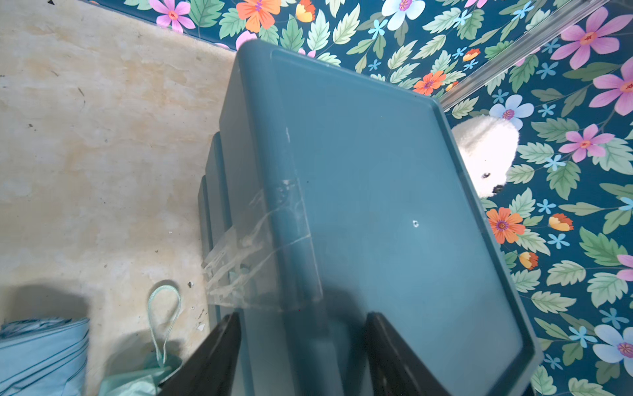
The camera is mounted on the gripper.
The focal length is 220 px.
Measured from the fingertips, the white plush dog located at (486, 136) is 408 millimetres away.
